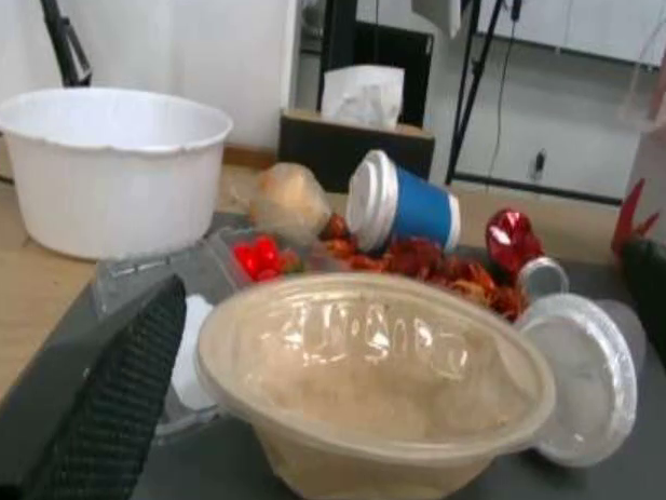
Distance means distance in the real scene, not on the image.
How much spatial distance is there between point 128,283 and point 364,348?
214 millimetres

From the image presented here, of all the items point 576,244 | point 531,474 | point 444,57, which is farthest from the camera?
point 444,57

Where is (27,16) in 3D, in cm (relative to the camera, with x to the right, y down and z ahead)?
(-43.7, -25.1, 75.4)

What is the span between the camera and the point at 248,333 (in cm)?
30.3

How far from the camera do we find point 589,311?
31.5cm

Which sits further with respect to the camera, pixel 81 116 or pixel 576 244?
pixel 576 244

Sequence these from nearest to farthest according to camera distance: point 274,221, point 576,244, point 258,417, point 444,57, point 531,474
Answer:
1. point 258,417
2. point 531,474
3. point 274,221
4. point 576,244
5. point 444,57

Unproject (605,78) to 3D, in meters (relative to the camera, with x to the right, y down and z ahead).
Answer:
(1.501, -0.706, 2.772)

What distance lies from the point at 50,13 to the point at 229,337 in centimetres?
52.8

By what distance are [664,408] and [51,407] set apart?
17.47 inches

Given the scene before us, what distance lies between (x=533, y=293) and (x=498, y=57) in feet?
8.151

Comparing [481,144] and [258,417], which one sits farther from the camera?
[481,144]

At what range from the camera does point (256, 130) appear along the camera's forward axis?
2.567ft

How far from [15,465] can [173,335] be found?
4.1 centimetres

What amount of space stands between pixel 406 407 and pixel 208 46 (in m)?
0.553

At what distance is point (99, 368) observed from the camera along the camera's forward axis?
8.5cm

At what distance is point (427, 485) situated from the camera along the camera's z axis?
0.271 metres

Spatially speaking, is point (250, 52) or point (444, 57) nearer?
point (250, 52)

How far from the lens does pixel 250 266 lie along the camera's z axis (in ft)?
1.523

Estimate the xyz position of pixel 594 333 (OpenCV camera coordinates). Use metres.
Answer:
(0.157, 0.038, 0.306)

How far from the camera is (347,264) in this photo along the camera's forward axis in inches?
18.52

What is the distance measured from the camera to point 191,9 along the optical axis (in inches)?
29.01

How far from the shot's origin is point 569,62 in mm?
2746
